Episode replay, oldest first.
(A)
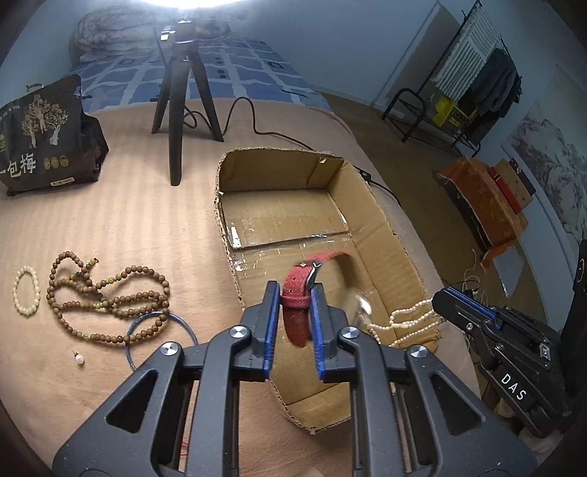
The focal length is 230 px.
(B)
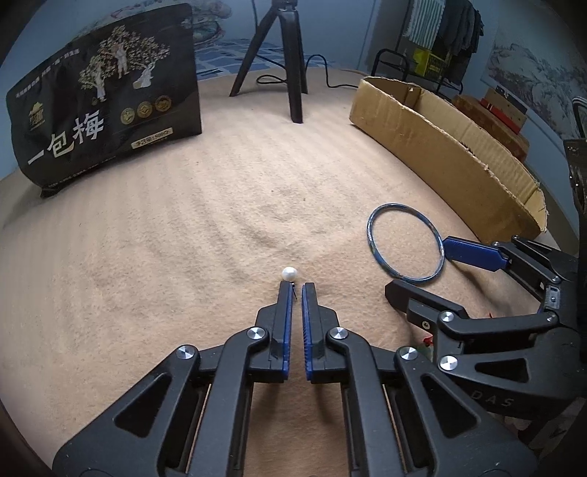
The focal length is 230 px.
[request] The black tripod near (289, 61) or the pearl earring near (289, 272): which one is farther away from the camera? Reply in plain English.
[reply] The black tripod, it's more distant.
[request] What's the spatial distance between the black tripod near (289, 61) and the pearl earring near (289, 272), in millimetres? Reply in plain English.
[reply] About 246 millimeters, straight-line.
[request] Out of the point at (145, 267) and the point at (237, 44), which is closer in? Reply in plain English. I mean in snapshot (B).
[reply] The point at (145, 267).
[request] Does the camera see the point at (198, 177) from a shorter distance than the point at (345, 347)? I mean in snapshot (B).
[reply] No
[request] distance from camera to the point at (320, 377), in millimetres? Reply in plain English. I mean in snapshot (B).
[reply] I'd estimate 68 millimeters.
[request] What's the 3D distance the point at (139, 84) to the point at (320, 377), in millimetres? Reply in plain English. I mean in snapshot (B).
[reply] Looks like 257 millimeters.
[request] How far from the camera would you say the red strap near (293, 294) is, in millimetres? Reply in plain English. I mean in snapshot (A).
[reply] About 113 millimeters from the camera.
